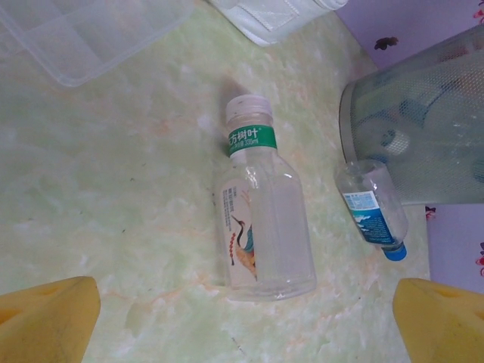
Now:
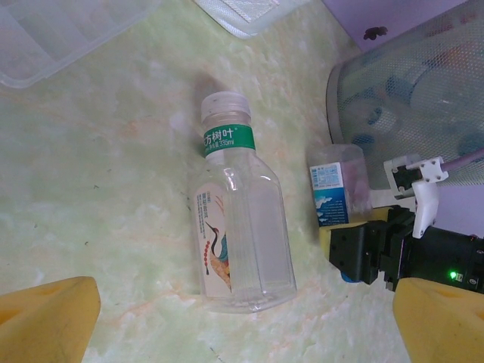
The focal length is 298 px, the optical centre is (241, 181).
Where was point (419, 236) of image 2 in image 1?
moved
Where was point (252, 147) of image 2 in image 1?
[275, 147]
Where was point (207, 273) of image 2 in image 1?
[232, 264]
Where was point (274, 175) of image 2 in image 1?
[295, 174]
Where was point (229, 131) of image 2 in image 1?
[254, 131]
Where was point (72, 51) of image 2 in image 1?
[115, 55]
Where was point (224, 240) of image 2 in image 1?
[250, 231]
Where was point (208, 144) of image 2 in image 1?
[233, 143]
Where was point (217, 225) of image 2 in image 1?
[243, 218]
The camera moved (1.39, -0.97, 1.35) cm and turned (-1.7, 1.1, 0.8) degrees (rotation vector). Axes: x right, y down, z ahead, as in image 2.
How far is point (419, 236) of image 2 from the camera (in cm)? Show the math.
Match in image 1: it moved, so can't triangulate
Estimated depth: about 27.0 cm
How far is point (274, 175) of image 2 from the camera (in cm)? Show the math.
Match in image 1: (295, 174)
Lens distortion: small
Corrected for the turn = (295, 174) rotated by (1.7, -1.1, -0.8) degrees = (289, 164)
Shift in x = 289 - 274 = 15 px
Pixels from centre = 289 - 241 = 48 px
Depth = (focal length * move right - pixels from centre * move ahead) / shift = (298 * 1.39 - 48 * 1.35) / 15 = (414.22 - 64.8) / 15 = 349.42 / 15 = 23.3 cm
